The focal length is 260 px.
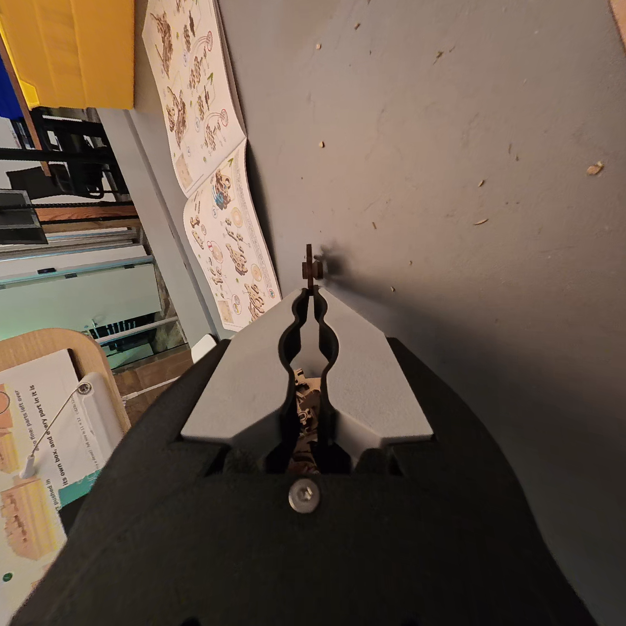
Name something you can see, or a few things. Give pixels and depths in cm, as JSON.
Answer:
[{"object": "open instruction booklet", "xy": [216, 189], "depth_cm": 21.8}, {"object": "yellow bin", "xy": [73, 51], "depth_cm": 25.9}, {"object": "grey table", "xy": [457, 143], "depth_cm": 9.2}]

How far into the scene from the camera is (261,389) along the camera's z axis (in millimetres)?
76

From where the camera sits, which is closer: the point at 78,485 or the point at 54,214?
the point at 78,485

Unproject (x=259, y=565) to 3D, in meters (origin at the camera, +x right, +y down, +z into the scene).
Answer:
(-0.009, 0.040, 0.042)

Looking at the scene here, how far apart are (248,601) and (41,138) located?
2.63 m

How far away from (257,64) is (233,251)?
0.12 meters

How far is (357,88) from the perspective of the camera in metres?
0.11

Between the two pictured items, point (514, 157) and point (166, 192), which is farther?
point (166, 192)

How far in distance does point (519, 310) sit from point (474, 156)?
0.06 metres

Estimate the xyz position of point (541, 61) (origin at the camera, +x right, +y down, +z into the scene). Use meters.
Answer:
(0.063, -0.070, 0.073)

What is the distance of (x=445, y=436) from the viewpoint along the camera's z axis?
6.4 cm

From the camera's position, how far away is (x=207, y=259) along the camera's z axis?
27.8cm

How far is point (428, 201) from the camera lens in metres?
0.10

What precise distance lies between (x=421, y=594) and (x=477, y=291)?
9.2 centimetres

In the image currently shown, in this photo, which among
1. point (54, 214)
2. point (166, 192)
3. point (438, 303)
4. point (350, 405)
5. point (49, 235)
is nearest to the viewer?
point (350, 405)

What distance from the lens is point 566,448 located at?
0.09 metres

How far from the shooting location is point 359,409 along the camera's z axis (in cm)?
7.0

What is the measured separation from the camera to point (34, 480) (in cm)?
24.8
